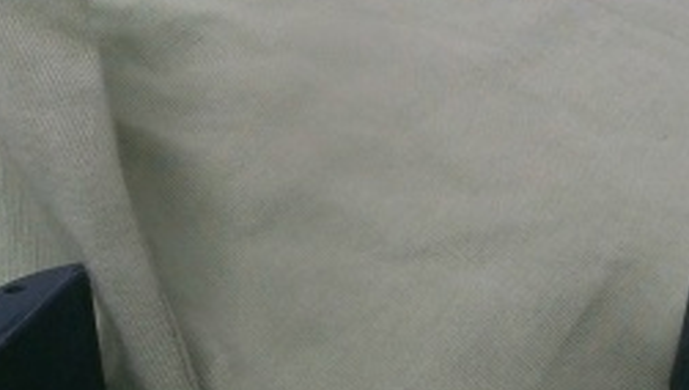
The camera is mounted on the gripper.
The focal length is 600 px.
### the spot at pixel (522,146) further than 30 centimetres from cam
Write 1 for yes and 0 for no.
0

### The spot at pixel (168,28) is how far from the camera? Use a full sentence.
The range from the camera to the spot at pixel (168,28) is 13.6 centimetres.

### What depth would a depth sensor at the camera report for the spot at pixel (462,330)? Use a full sentence.
The spot at pixel (462,330) lies at roughly 10.0 centimetres from the camera.

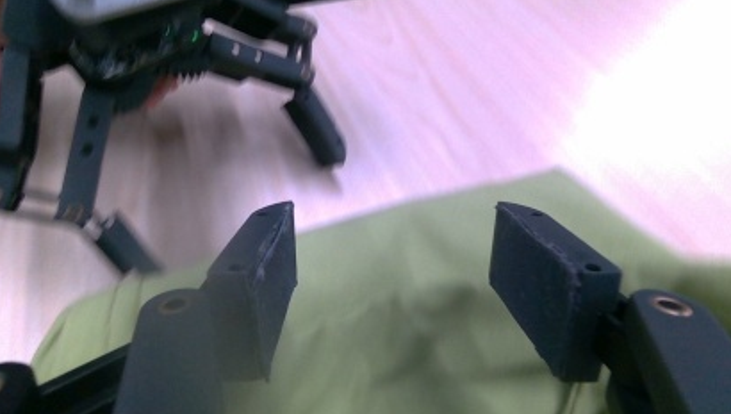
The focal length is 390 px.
### the spot at pixel (603,325) further than 12 centimetres from cam
Write 1 for yes and 0 for no.
0

### The spot at pixel (268,138) is how far from the camera? Use a full sentence.
The range from the camera to the spot at pixel (268,138) is 22.3 centimetres.

### What depth would a depth sensor at the camera report for the spot at pixel (248,336)? Use a full sentence.
The spot at pixel (248,336) lies at roughly 6.9 centimetres from the camera.

